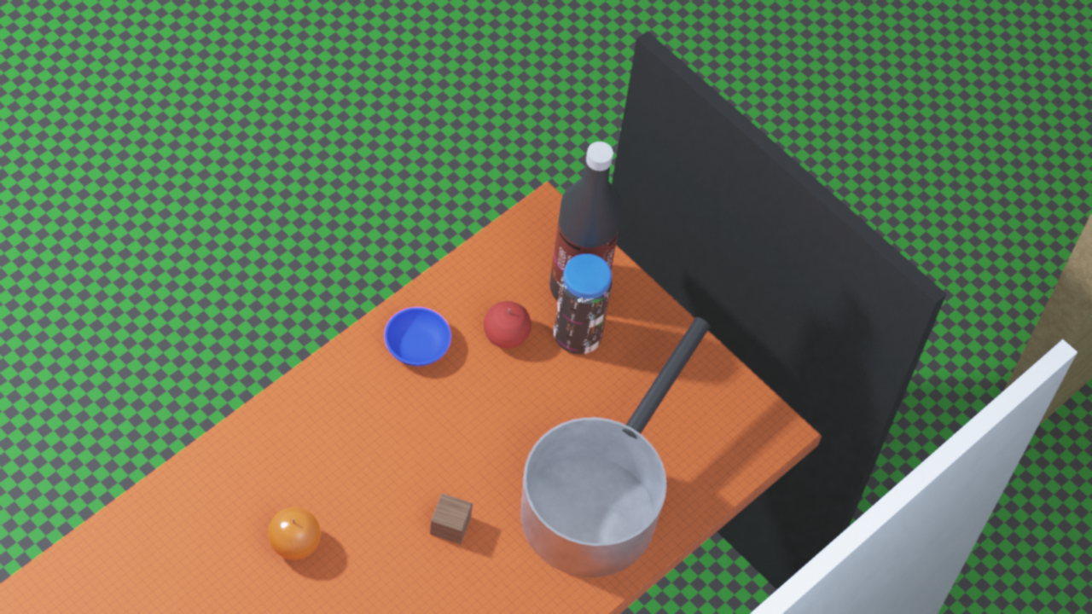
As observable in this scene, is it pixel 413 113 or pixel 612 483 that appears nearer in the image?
pixel 612 483

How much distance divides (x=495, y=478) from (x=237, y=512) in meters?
0.316

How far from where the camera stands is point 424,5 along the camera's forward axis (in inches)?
166.72

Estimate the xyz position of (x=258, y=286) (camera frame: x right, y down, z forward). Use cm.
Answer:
(-47.9, -3.3, 390.5)

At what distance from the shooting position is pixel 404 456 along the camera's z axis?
9.469 feet

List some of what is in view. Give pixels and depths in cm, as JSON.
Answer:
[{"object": "bowl", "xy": [417, 336], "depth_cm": 297.1}, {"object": "pot", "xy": [600, 483], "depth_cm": 288.2}]

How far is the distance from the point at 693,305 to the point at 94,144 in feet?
4.040

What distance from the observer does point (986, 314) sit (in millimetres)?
3981

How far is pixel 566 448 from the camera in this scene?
2.871 m

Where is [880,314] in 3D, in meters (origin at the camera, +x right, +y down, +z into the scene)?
(0.423, 0.009, 2.967)

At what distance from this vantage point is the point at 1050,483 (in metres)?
3.821

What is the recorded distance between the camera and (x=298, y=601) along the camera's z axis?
2.777 meters

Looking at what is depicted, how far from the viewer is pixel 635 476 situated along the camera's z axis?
289.0 cm

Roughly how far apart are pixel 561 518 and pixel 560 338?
24.3 centimetres

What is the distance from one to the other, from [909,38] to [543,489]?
67.27 inches

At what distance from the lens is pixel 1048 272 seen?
4035mm

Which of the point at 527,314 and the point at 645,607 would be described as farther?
the point at 645,607

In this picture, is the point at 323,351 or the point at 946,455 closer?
the point at 946,455
